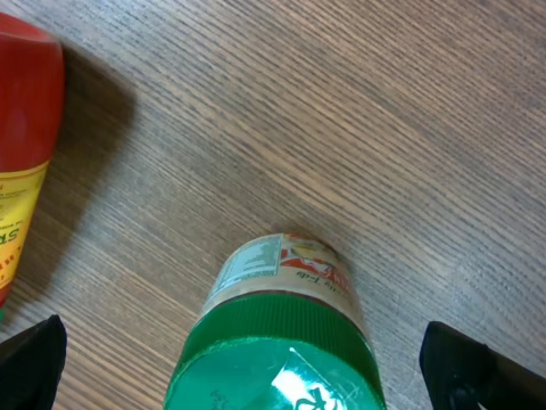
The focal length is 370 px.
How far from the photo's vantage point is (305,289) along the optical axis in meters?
0.12

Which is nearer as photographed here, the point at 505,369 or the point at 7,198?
the point at 505,369

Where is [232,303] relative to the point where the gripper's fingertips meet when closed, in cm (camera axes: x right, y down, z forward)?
(-0.5, -0.3, 2.4)

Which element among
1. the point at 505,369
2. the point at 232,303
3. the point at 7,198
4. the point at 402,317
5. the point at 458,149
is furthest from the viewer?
the point at 402,317

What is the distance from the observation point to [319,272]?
142 millimetres

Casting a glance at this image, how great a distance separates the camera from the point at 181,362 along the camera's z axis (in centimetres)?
10.9

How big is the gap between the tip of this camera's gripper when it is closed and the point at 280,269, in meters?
0.04

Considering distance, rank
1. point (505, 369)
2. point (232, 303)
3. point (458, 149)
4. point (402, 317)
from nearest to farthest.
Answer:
point (505, 369) → point (232, 303) → point (458, 149) → point (402, 317)

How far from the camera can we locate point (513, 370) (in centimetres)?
7.2

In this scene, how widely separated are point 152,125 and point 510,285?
180mm

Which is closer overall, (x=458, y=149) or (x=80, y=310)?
(x=458, y=149)

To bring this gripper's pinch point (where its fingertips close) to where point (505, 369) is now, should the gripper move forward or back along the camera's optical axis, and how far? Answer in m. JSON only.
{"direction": "back", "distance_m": 0.023}

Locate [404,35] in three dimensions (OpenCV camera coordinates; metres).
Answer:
(0.053, -0.068, 0.152)

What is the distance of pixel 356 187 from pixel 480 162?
5.2cm

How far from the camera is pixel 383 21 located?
15.1 cm

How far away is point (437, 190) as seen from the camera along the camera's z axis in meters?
0.17

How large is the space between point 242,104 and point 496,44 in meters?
0.10

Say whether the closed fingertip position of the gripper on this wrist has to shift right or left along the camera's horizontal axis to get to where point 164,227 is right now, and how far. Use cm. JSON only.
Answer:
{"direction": "left", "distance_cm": 4.7}

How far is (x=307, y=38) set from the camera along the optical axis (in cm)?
15.5

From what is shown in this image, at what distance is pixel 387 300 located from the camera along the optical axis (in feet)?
0.60

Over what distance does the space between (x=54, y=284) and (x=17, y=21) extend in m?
0.13

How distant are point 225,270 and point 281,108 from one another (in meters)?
0.07

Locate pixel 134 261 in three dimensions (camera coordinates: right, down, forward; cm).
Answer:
(-7.2, 3.0, 18.8)

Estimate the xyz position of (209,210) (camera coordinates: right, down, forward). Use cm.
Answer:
(-3.1, 0.3, 17.8)

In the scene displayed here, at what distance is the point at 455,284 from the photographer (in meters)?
0.18

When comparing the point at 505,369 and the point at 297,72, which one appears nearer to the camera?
the point at 505,369
